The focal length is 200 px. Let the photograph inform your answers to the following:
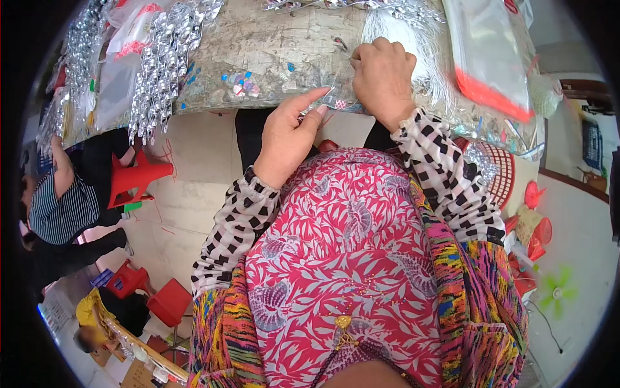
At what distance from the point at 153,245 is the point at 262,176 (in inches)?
72.71

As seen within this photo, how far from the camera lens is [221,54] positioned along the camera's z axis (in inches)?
9.81

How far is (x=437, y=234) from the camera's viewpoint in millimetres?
171

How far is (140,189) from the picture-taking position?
1.085m

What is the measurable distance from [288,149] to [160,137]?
1412 millimetres

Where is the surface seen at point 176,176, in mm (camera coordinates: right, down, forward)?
(-1009, -132, 1077)

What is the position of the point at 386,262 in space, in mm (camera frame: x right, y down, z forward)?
(57, 62, 169)

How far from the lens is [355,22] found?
233 mm

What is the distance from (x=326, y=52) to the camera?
25.1cm

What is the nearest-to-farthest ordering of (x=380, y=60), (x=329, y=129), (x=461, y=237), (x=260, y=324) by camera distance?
(x=260, y=324) < (x=380, y=60) < (x=461, y=237) < (x=329, y=129)

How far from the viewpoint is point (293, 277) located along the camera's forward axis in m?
0.176

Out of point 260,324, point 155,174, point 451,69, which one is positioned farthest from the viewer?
point 155,174

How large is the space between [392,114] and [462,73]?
0.619ft

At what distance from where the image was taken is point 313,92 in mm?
230

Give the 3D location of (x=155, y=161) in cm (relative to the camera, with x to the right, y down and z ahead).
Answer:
(-122.0, -24.4, 104.0)

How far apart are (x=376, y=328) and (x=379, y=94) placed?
24.4 cm

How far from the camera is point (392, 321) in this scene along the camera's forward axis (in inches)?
5.20

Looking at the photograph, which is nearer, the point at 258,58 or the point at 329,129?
the point at 258,58

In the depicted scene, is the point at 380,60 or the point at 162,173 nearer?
the point at 380,60

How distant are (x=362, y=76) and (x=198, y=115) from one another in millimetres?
1196

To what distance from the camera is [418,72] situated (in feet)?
0.823

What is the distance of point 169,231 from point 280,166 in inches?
61.72
